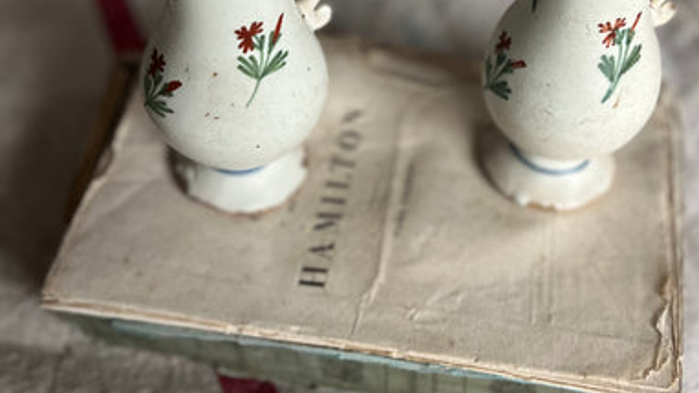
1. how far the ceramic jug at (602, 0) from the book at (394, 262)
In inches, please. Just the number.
4.3
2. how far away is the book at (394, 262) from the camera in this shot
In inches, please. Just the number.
18.7
